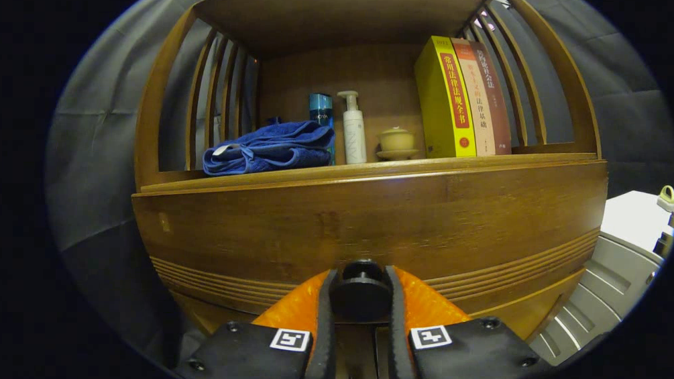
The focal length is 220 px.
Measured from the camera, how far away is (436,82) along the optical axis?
34.2 cm

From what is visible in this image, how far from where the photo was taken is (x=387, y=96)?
0.491 metres

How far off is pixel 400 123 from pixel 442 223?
0.420m

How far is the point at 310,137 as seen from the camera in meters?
0.323

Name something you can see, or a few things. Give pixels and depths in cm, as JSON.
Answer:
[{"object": "dark drawer knob", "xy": [361, 290], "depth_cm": 10.9}]

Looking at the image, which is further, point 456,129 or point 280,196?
point 456,129

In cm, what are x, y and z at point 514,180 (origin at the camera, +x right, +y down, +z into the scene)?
(13.0, -0.8, 12.3)

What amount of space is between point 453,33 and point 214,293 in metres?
0.753

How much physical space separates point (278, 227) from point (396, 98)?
480mm

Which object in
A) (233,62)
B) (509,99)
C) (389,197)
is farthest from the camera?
(233,62)

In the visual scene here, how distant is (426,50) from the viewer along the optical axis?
1.120 feet

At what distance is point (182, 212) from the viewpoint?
0.538ft

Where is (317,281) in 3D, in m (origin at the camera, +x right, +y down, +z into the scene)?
(-0.014, 0.067, 0.130)

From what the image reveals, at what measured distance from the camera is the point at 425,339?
58 millimetres

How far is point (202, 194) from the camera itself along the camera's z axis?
0.518 feet

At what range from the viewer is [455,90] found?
0.306 meters

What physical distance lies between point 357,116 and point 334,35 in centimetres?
28.0

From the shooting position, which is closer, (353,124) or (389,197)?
(389,197)
